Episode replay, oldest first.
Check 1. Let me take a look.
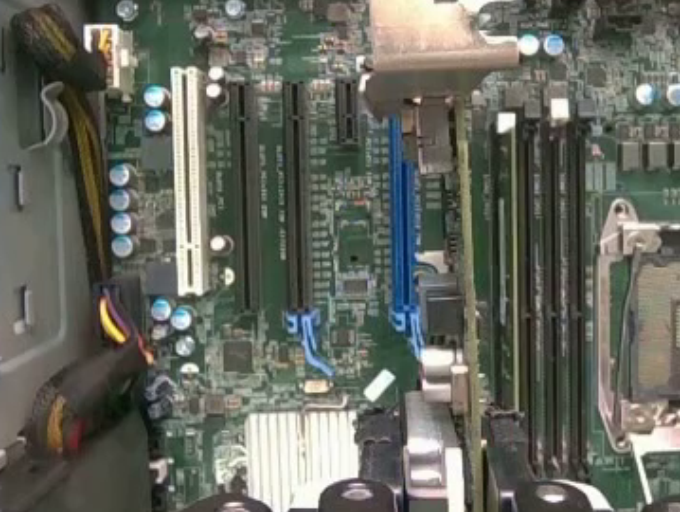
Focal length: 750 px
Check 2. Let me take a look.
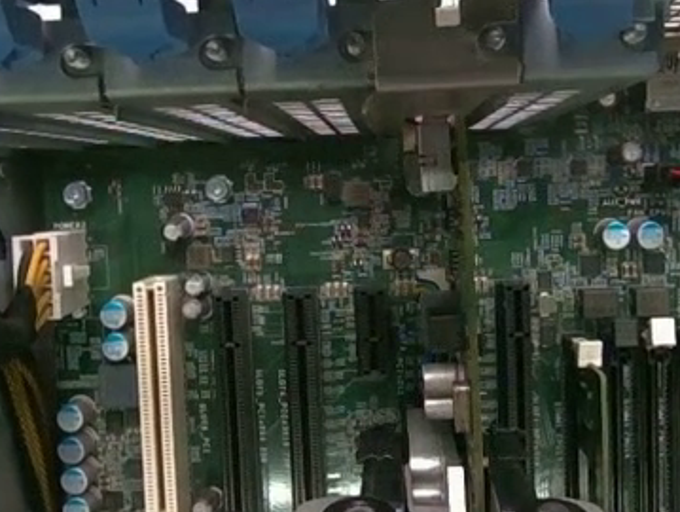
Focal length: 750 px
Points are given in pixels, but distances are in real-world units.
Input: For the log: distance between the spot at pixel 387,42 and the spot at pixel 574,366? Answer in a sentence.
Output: The straight-line distance between the spot at pixel 387,42 and the spot at pixel 574,366 is 13.0 centimeters.
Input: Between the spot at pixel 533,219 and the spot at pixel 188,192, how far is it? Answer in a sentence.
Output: The actual distance between the spot at pixel 188,192 and the spot at pixel 533,219 is close to 10.0 centimeters.
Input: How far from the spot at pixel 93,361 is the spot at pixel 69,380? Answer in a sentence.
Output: Between the spot at pixel 69,380 and the spot at pixel 93,361, the distance is 0.9 centimeters.
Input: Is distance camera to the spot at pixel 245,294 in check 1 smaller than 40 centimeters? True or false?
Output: true
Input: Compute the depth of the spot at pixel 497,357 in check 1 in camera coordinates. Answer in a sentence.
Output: The depth at the spot at pixel 497,357 in check 1 is 29.5 centimeters.
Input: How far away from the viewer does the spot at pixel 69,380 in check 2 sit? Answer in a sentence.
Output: The spot at pixel 69,380 in check 2 lies at roughly 22.6 centimeters from the camera.
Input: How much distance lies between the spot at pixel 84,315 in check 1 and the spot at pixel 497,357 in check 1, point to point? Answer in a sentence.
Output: As the crow flies, the spot at pixel 84,315 in check 1 to the spot at pixel 497,357 in check 1 is 16.0 centimeters.
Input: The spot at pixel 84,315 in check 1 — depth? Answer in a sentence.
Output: Seen from the camera, the spot at pixel 84,315 in check 1 lies at a depth of 29.0 centimeters.
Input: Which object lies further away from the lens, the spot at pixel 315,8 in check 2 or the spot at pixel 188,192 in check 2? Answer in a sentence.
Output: Depth comparison of the spot at pixel 315,8 in check 2 and the spot at pixel 188,192 in check 2: the farther is the spot at pixel 188,192 in check 2.
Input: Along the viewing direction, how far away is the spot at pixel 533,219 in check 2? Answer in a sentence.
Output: Judging by eye, the spot at pixel 533,219 in check 2 is 21.3 centimeters from the camera.
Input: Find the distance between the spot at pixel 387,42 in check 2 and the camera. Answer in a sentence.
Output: The distance between the camera and the spot at pixel 387,42 in check 2 comes out to 10.7 centimeters.
